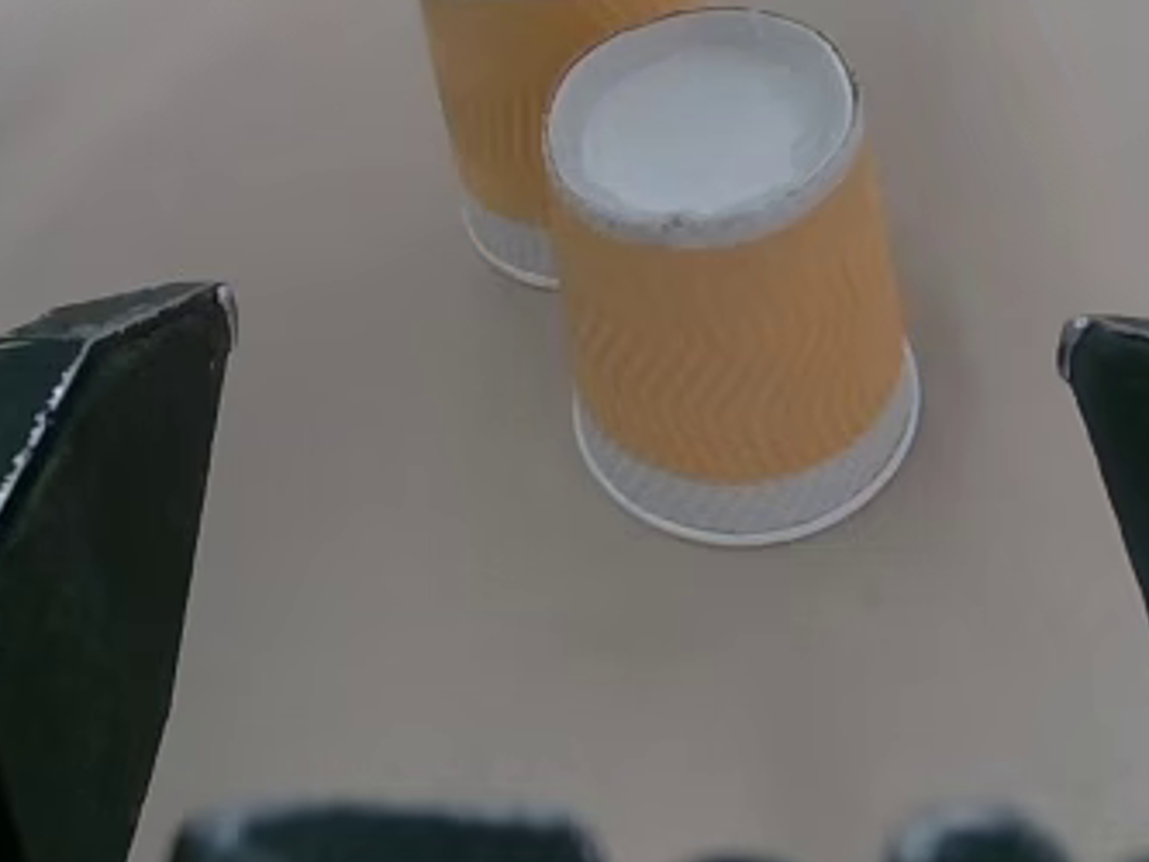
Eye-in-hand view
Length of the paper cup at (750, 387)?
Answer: 10.2 centimeters.
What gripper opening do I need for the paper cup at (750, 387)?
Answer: 5.7 centimeters, roughly.
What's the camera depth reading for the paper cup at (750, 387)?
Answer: The paper cup at (750, 387) sits about 23.3 centimeters away.
